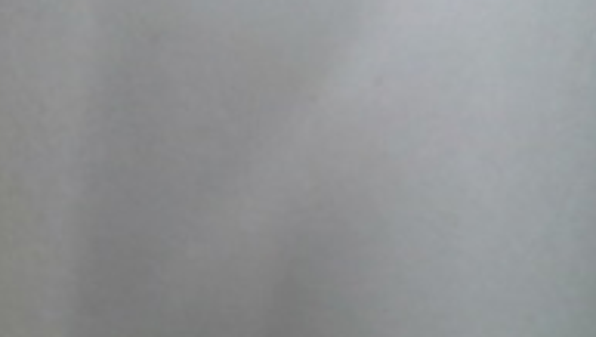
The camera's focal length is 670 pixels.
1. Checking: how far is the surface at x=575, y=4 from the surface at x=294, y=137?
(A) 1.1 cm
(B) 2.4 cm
(B) 2.4 cm
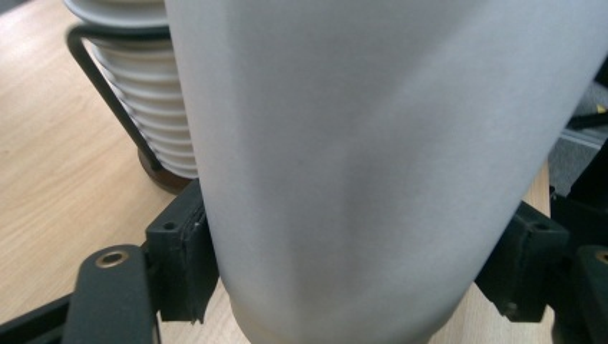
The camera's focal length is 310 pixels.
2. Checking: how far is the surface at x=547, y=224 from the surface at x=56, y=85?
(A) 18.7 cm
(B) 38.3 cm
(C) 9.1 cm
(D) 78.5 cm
(B) 38.3 cm
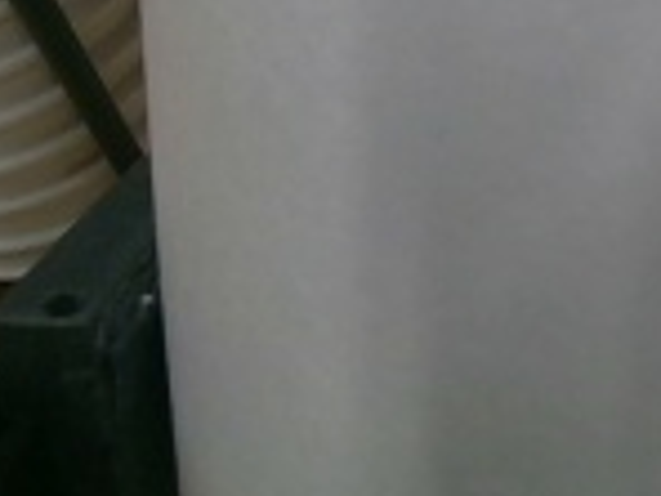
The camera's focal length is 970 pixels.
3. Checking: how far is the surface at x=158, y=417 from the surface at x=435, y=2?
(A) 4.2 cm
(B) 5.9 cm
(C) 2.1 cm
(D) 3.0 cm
(A) 4.2 cm
